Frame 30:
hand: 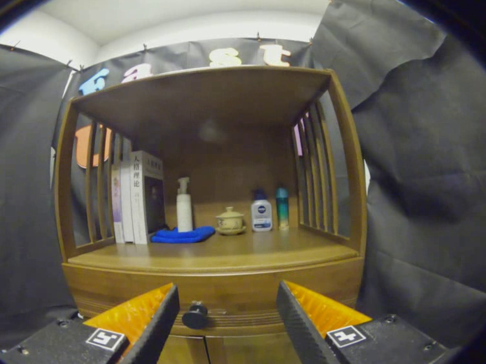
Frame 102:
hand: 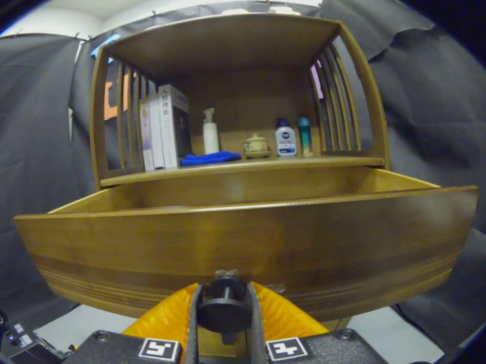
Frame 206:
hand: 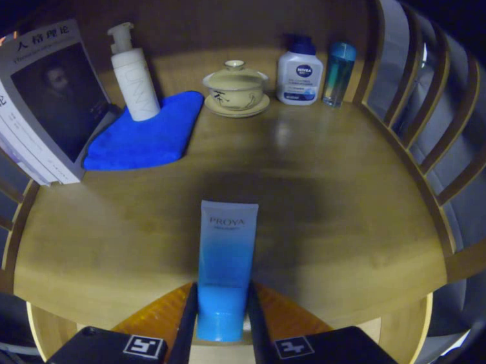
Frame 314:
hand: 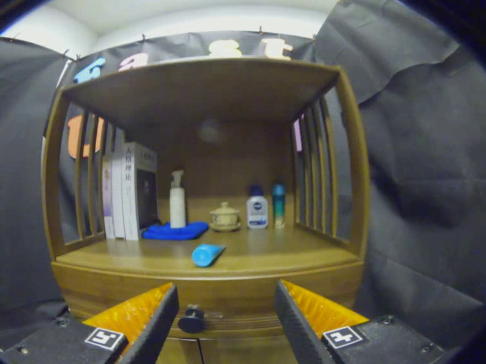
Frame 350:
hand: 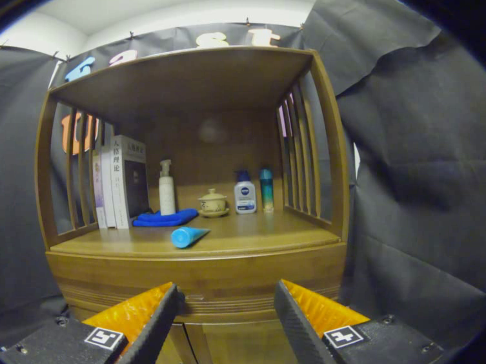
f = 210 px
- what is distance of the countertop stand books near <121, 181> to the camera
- 44.3 cm.
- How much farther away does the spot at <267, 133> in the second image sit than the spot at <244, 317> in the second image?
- 56.1 cm.
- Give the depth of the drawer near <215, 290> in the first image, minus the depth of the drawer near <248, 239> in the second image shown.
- 12.5 cm.
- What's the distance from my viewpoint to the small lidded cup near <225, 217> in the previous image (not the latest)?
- 53.2 cm.
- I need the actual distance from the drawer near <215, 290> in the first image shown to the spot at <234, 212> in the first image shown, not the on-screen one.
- 33.2 cm.
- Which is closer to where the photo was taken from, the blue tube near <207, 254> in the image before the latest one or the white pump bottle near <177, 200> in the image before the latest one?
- The blue tube.
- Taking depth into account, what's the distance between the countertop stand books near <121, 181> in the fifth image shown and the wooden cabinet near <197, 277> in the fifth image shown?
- 33.8 cm.
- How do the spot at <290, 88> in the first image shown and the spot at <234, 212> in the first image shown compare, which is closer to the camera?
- The spot at <290, 88> in the first image shown.
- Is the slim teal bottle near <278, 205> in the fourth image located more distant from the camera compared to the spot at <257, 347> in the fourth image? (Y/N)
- Y.
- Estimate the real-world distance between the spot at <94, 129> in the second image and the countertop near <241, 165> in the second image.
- 29.7 cm.
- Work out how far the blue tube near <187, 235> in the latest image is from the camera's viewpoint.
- 28.3 cm.
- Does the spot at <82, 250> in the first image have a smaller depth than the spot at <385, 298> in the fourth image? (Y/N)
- Y.
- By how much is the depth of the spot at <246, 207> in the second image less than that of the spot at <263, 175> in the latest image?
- 47.7 cm.
